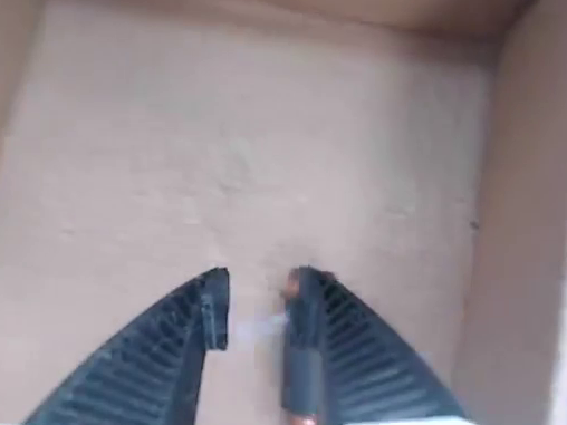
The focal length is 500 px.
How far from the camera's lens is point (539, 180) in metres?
0.119

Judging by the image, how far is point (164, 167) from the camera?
18.9 centimetres

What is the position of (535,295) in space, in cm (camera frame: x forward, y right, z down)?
(11.3, 5.7, 1.9)

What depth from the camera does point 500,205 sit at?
0.148m

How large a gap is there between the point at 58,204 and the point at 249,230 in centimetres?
7.4

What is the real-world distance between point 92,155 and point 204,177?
4.5 centimetres

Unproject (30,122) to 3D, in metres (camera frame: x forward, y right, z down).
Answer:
(0.197, -0.097, -0.035)

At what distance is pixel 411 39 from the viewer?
176 mm

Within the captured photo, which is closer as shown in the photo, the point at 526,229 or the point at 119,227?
the point at 526,229

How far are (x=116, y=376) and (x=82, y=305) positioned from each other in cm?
11.1

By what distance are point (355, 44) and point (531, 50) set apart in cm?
6.3

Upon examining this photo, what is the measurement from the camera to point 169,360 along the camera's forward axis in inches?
3.72

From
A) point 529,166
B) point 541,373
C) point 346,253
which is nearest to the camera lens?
point 541,373

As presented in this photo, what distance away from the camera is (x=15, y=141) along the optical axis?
197 mm

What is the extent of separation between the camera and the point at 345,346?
0.100 meters

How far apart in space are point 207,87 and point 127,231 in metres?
0.061

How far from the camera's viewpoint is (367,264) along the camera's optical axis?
175mm

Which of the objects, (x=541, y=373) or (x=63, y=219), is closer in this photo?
(x=541, y=373)

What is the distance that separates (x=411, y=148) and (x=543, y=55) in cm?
5.5

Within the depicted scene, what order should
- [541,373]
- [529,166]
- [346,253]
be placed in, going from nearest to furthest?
[541,373] → [529,166] → [346,253]

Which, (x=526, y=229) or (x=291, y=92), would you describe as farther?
(x=291, y=92)

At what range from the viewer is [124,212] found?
0.625 ft

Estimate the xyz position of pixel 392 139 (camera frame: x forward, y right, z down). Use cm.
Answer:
(17.6, 3.8, -2.6)
